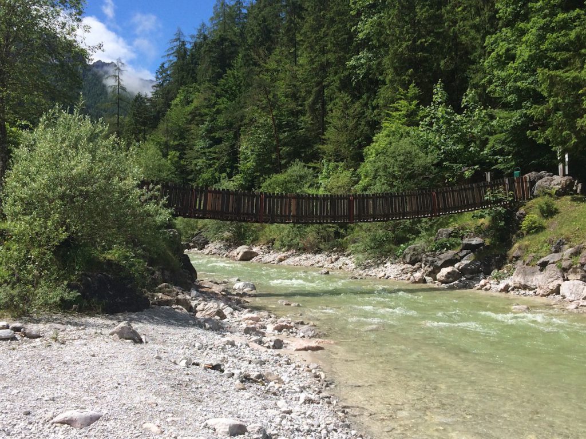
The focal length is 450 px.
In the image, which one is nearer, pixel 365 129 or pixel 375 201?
pixel 375 201

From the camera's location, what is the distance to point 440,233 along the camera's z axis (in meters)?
19.0

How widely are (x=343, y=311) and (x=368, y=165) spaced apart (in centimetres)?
1372

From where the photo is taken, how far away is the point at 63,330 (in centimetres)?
652

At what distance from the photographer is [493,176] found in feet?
76.0

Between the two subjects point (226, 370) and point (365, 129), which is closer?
point (226, 370)

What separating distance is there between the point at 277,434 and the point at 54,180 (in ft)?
21.7

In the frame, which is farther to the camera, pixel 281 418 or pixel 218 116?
pixel 218 116

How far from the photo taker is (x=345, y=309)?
11742 millimetres

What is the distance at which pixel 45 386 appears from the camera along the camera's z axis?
14.2 ft

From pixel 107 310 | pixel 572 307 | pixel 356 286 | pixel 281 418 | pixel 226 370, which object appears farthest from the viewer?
pixel 356 286

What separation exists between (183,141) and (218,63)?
11.9 m

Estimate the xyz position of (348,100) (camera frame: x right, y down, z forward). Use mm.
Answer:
(4115, -8848, 33219)

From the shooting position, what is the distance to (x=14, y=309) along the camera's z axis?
6871mm

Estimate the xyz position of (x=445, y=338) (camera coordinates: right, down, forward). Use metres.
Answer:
(2.96, 2.31, 8.65)

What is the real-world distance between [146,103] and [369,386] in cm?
6423

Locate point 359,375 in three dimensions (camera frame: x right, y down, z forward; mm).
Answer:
(981, 2313, 6613)

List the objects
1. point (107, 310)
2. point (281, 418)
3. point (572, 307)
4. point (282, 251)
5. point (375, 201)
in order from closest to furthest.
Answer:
point (281, 418)
point (107, 310)
point (572, 307)
point (375, 201)
point (282, 251)

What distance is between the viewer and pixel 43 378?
4.52 m

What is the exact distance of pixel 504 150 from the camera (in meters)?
22.1

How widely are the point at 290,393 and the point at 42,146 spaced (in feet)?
23.0

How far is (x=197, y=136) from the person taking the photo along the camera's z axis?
49.9m

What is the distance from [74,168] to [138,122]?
5527cm
